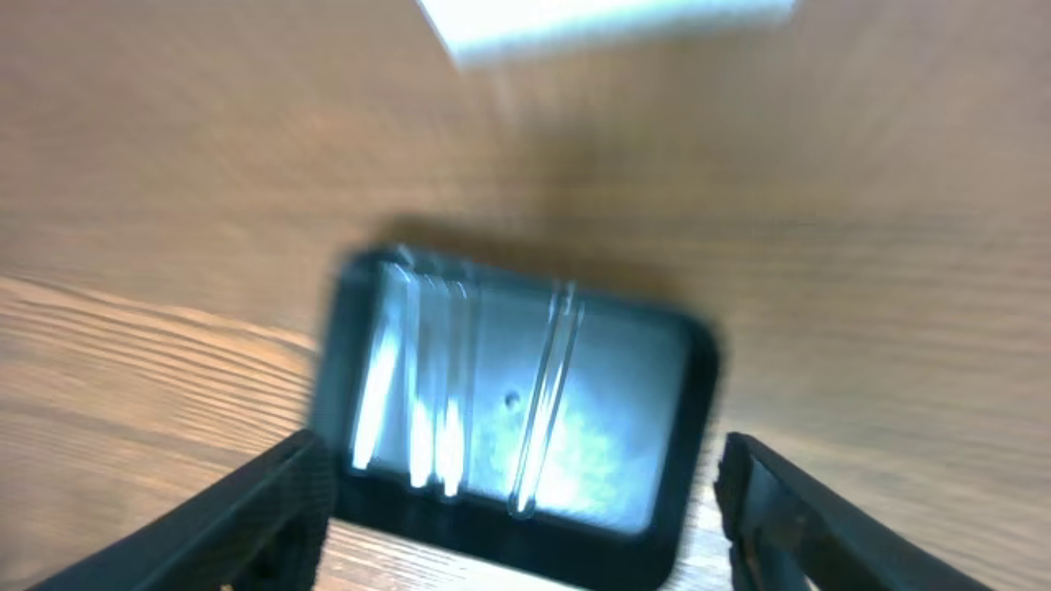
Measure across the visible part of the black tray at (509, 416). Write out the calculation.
Real size ≈ 17.2 cm
Edges: (319, 375), (695, 463)
Size in pixels = √((695 - 319)² + (463 - 375)²) = 386 px
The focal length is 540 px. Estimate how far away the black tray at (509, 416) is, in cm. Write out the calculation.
Distance from the camera = focal length · real size / size in pixels = 540 · 17.2 / 386 = 24.1 cm
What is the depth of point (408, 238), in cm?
24.1
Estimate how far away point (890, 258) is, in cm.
21.9
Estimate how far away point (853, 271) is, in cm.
22.1
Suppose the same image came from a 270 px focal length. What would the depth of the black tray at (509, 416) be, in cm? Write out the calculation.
Distance from the camera = focal length · real size / size in pixels = 270 · 17.2 / 386 = 12.0 cm
